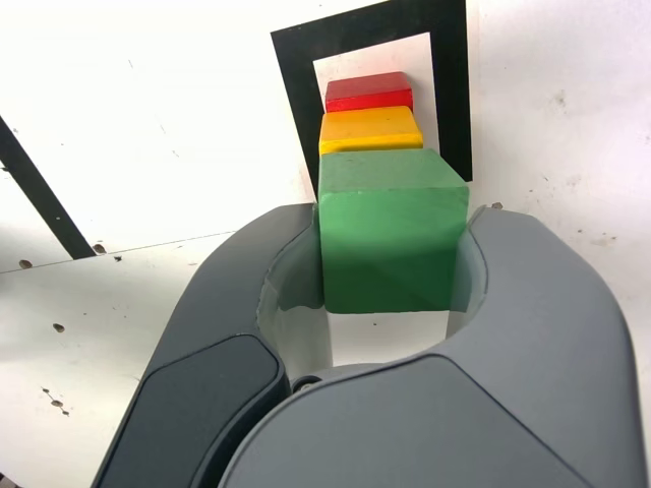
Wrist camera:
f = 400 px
The scene depth at the red cube near x=368, y=90 is 7 inches.
The picture puts the green cube near x=392, y=229 at a depth of 4 inches.
A straight line from the green cube near x=392, y=229 to the yellow cube near x=370, y=128 would be 3 inches long.
The vector from the red cube near x=368, y=90 to the surface at x=41, y=148 has a length of 8 inches.
